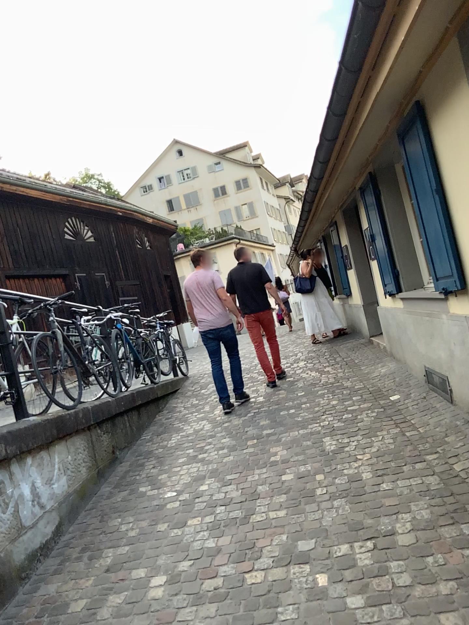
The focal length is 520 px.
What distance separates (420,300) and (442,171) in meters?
1.41

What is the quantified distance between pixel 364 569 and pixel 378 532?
12.0 inches

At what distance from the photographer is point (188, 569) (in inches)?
110

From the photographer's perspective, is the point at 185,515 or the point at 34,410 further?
the point at 34,410

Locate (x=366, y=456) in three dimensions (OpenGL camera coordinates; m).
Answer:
(0.92, -1.03, -3.67)

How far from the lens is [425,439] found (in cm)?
373

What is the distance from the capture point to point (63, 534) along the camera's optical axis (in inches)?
139

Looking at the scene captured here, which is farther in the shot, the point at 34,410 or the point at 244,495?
the point at 34,410

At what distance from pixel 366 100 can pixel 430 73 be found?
0.59 meters

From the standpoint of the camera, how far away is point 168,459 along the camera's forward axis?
4602 mm

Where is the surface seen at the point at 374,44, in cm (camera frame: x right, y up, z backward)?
(77, 148, -288)

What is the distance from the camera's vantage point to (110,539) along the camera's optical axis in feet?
10.9

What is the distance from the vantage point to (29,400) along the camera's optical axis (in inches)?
154

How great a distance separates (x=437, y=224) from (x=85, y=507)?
3254 millimetres

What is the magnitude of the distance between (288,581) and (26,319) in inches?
111

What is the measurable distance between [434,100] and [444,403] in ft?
8.24

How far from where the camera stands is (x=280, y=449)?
13.9ft

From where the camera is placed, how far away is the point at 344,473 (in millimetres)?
3477

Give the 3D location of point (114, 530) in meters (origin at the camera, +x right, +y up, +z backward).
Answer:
(-0.80, -1.45, -3.45)

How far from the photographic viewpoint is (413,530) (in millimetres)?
2658
